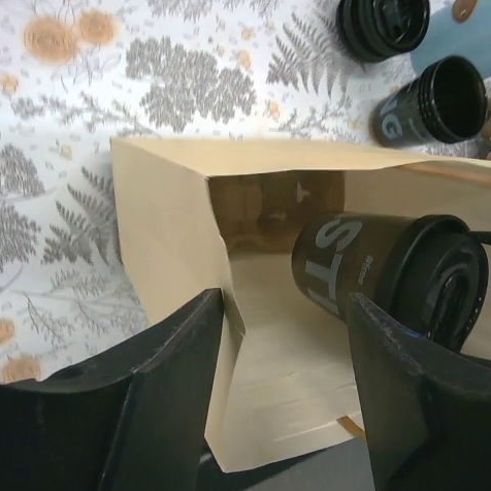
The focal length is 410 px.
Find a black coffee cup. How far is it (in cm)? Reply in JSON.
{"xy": [379, 30], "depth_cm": 42.3}
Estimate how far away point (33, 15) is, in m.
0.339
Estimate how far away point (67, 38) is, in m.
0.351
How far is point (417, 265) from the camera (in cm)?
19.4
